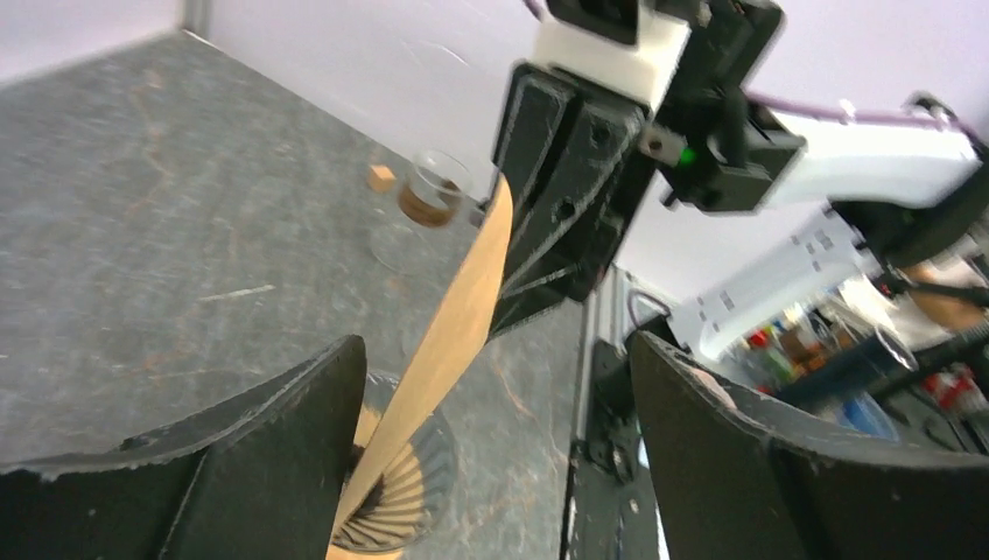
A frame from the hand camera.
end effector lateral offset to the dripper at pixel x=402, y=495:
Left 66 mm
gap fingertips the filter at pixel x=455, y=314:
32 mm
the dripper at pixel x=402, y=495 forward distance from tips along the tool axis:
26 mm
